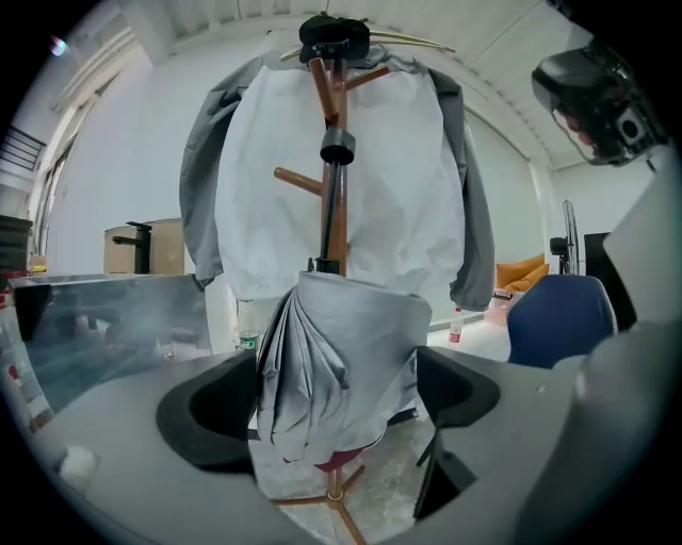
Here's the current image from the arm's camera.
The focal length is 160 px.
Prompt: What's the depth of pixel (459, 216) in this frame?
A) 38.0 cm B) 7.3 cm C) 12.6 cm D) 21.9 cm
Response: D) 21.9 cm

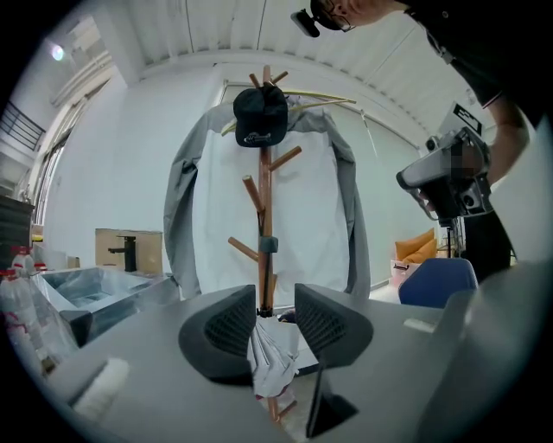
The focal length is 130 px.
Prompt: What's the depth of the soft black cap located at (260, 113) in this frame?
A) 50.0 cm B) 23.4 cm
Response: B) 23.4 cm

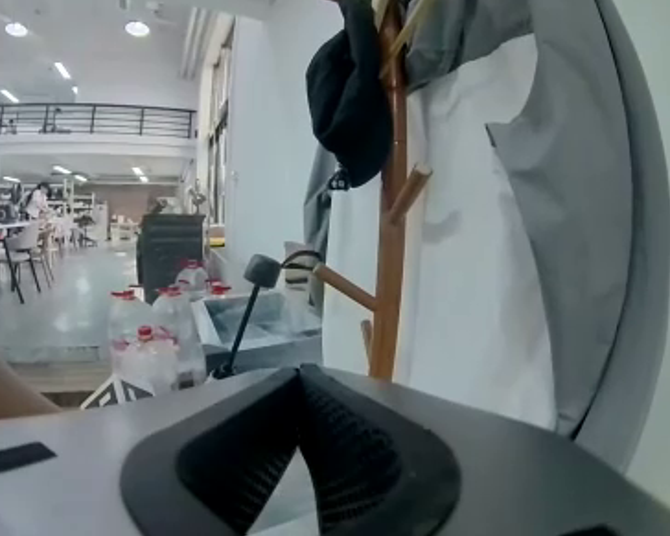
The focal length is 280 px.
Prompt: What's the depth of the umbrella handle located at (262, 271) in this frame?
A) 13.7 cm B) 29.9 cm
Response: B) 29.9 cm

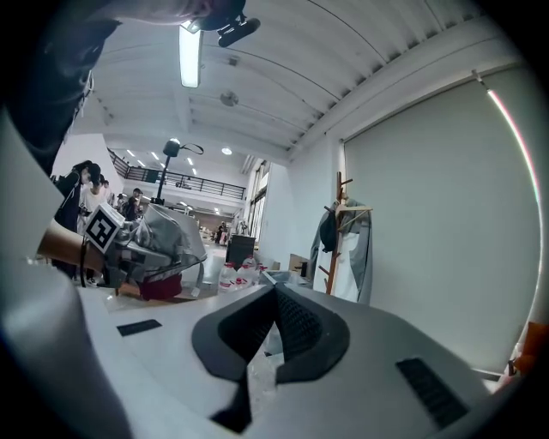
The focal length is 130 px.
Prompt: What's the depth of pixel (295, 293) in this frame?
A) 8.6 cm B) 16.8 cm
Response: A) 8.6 cm

